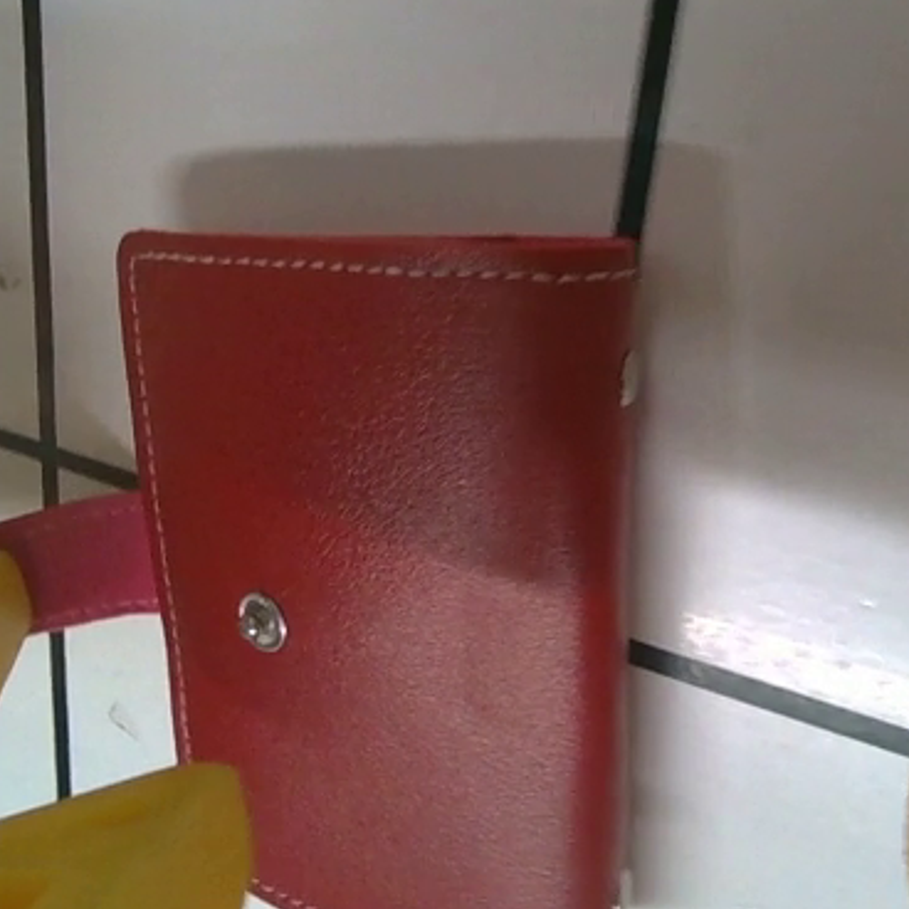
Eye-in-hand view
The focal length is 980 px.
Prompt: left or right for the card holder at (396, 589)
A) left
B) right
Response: A) left

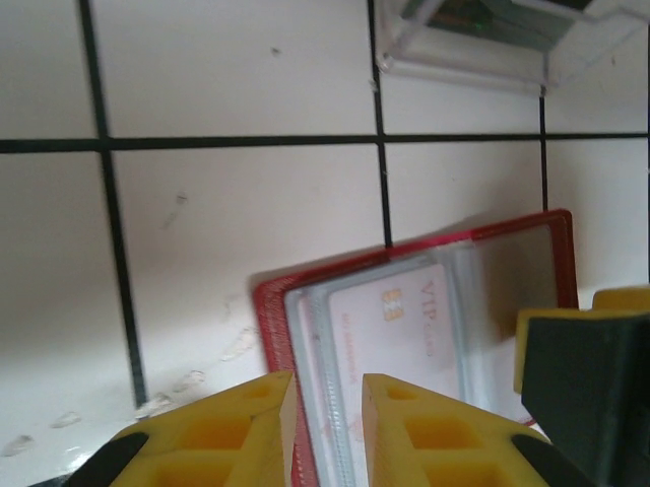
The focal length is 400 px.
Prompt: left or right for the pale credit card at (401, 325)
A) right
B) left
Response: A) right

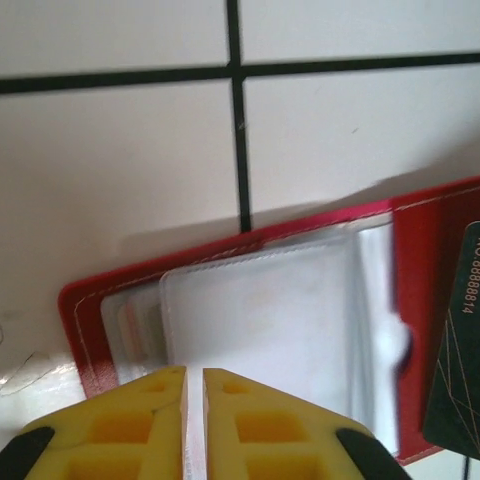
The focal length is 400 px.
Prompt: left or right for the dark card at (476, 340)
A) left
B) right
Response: B) right

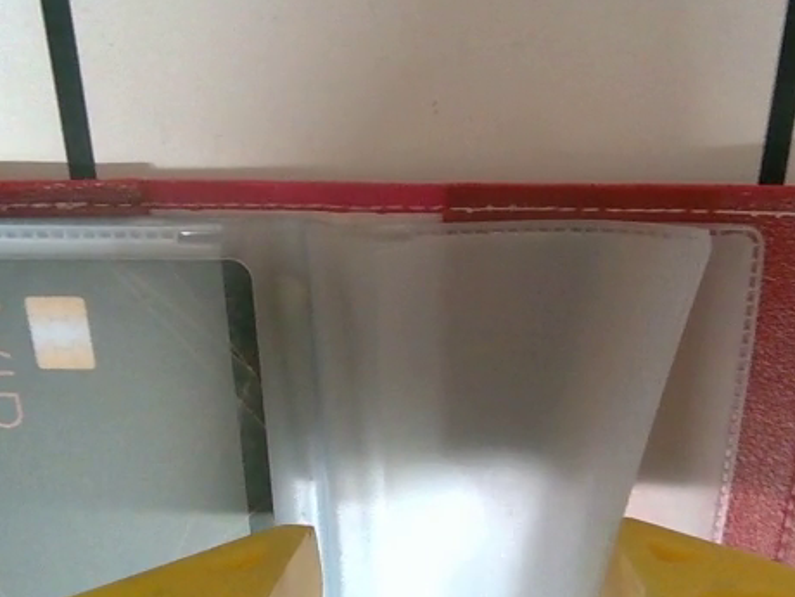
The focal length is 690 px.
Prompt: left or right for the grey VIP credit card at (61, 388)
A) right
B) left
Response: B) left

